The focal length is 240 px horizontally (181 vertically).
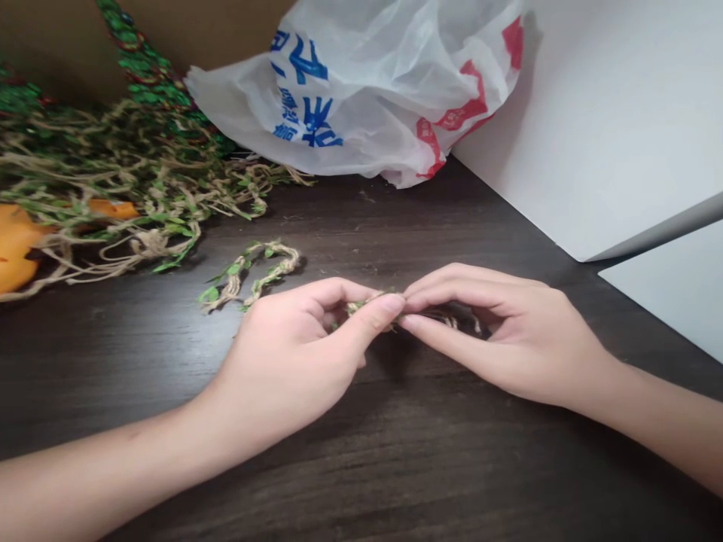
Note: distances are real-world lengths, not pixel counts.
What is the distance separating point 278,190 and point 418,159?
0.589 feet

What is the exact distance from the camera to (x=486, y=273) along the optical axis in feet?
0.50

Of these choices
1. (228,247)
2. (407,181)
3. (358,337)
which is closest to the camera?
(358,337)

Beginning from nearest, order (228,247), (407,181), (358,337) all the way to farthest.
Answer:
(358,337)
(228,247)
(407,181)

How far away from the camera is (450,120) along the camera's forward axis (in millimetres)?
247

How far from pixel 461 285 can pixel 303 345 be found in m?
0.10

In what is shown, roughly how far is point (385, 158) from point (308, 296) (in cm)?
24.8

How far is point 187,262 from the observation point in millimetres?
235

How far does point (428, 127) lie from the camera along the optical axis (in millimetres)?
281

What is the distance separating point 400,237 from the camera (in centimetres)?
26.7

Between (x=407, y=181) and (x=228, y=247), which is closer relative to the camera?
(x=228, y=247)

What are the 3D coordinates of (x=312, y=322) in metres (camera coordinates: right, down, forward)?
(-0.027, 0.037, 0.131)

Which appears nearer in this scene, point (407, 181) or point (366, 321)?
point (366, 321)

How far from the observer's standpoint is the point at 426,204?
30.9 centimetres

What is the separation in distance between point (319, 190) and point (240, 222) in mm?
113

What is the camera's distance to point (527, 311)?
0.393 feet

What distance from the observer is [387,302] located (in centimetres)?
14.6

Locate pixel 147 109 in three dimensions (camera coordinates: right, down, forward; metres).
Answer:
(-0.240, -0.239, 0.278)

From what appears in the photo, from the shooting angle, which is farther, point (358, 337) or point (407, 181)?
point (407, 181)

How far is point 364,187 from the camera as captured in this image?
1.060 ft

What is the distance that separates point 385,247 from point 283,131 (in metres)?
0.18

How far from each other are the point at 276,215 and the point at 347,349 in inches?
9.08

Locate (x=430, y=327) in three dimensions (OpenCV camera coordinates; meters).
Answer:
(0.043, 0.047, 0.147)
